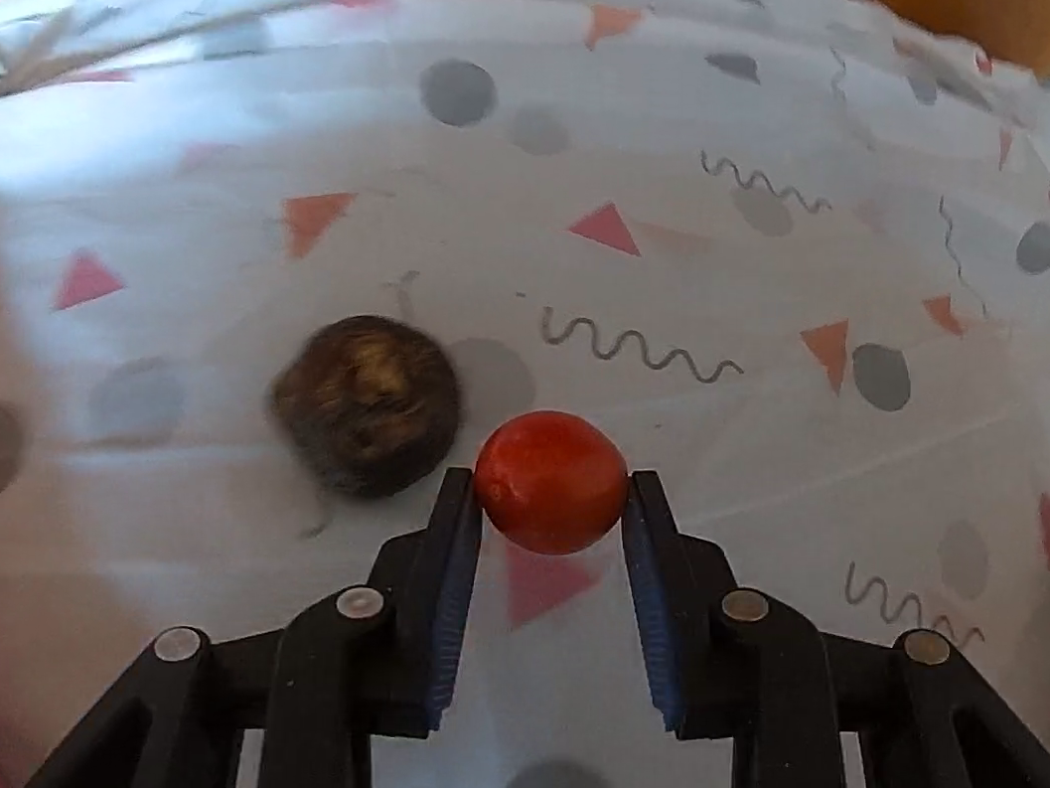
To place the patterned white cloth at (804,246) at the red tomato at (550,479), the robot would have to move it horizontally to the left in the image.
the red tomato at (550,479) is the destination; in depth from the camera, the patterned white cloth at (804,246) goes closer
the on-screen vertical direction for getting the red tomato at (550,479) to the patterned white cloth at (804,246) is up
